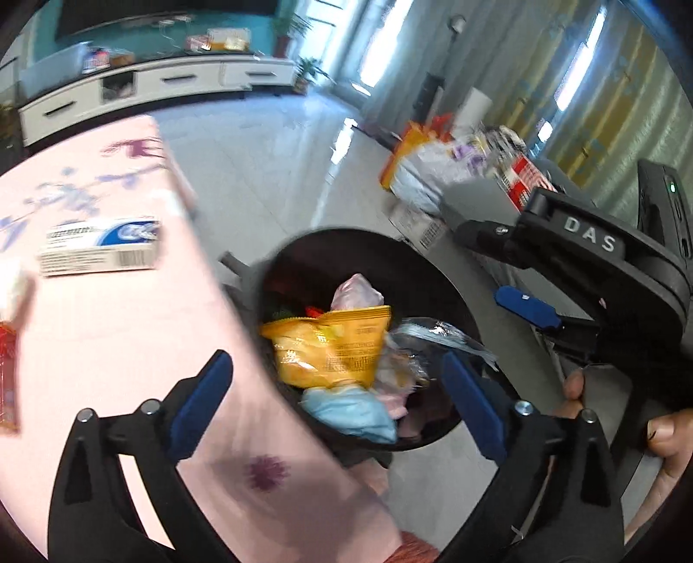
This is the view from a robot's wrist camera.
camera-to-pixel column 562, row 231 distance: 0.07 m
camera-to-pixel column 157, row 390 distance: 0.14 m
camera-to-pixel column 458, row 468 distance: 0.54 m
